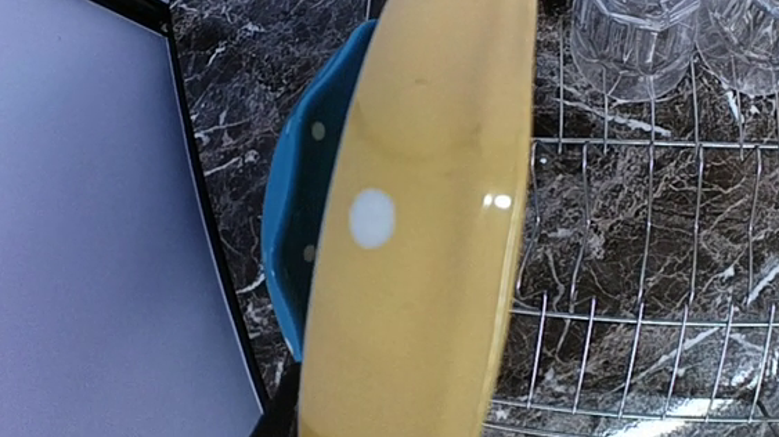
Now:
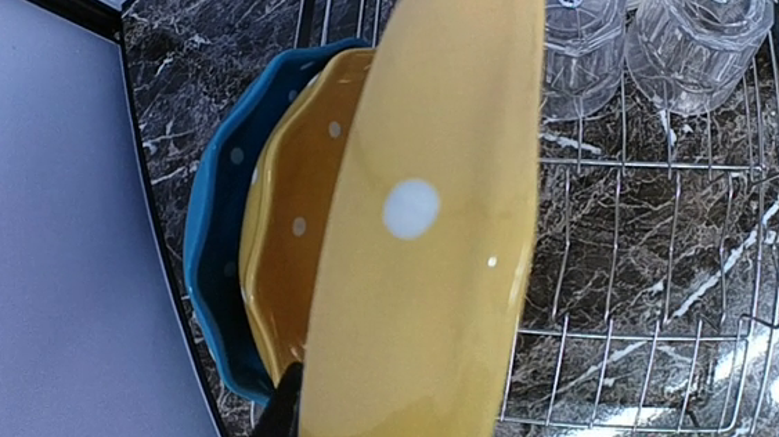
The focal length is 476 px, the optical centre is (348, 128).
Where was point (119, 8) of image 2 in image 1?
[167, 0]
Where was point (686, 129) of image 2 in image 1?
[754, 110]
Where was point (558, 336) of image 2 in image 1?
[630, 324]
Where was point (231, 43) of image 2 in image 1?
[287, 30]
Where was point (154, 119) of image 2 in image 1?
[206, 109]
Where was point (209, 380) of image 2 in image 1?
[264, 377]
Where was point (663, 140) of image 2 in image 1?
[731, 121]
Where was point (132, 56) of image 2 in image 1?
[182, 46]
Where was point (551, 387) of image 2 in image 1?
[623, 378]
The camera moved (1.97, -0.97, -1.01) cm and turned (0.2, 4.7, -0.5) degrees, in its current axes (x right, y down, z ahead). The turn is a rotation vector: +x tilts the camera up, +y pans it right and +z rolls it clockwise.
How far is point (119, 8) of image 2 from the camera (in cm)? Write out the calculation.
In image 1: (167, 0)
Lens distortion: too large to triangulate
Estimated depth ≈ 56.2 cm
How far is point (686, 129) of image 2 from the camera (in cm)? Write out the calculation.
In image 1: (754, 110)
Lens distortion: too large to triangulate
Estimated depth ≈ 26.9 cm
